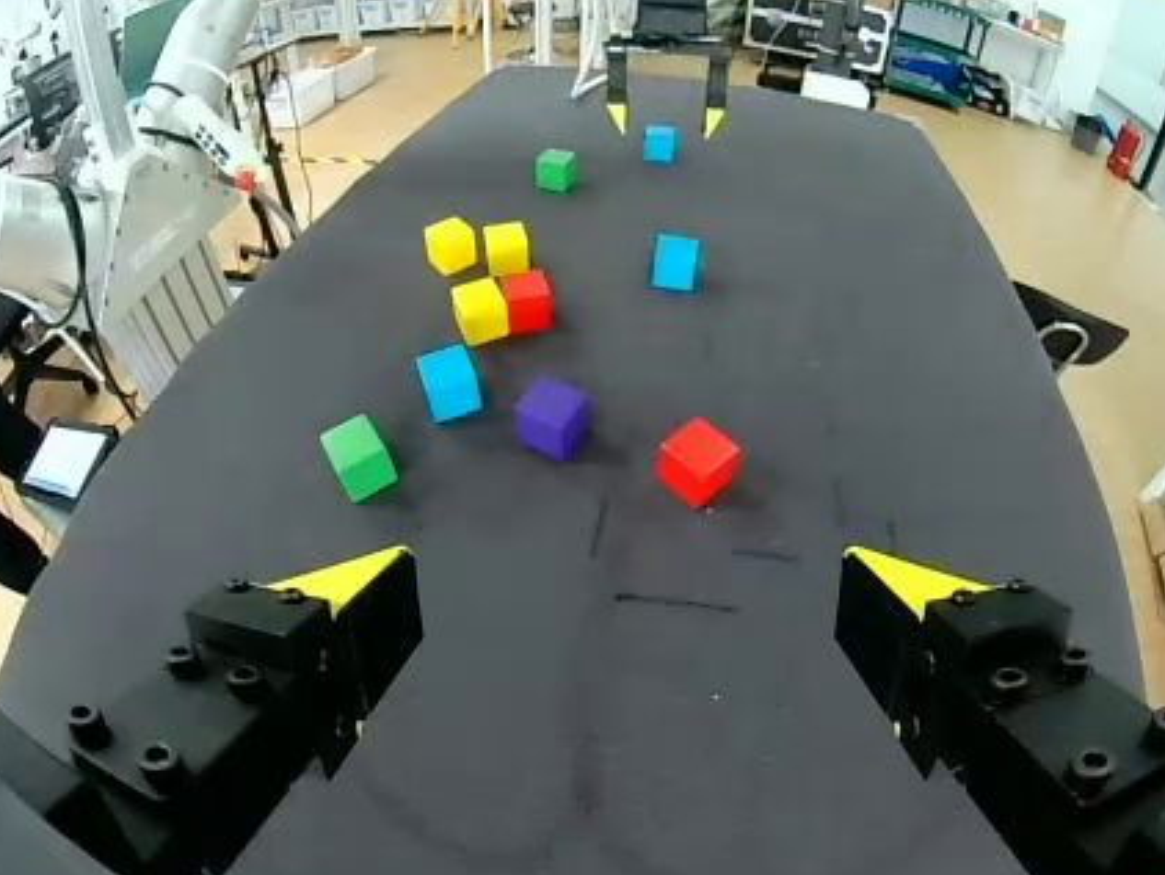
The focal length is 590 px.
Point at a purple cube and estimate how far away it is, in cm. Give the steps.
Location: (550, 412)
Endpoints: (519, 400), (583, 432)
Size in the image = sqrt((583 - 519)**2 + (432 - 400)**2) = 72 px
Actual size ~ 3.9 cm
Depth = focal length * actual size / size in the image = 590 * 3.9 / 72 = 32.0 cm
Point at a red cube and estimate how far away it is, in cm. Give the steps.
Location: (697, 462)
Endpoints: (670, 488), (725, 433)
Size in the image = sqrt((725 - 670)**2 + (488 - 433)**2) = 78 px
Actual size ~ 4.0 cm
Depth = focal length * actual size / size in the image = 590 * 4.0 / 78 = 30.3 cm
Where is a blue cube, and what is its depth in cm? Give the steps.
Location: (445, 371)
Endpoints: (440, 352), (461, 415)
Size in the image = sqrt((461 - 440)**2 + (415 - 352)**2) = 66 px
Actual size ~ 3.8 cm
Depth = focal length * actual size / size in the image = 590 * 3.8 / 66 = 34.0 cm
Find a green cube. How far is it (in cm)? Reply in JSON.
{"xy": [360, 456], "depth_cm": 27.0}
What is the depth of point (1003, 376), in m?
0.384
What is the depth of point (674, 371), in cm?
37.1
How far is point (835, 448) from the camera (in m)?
0.332
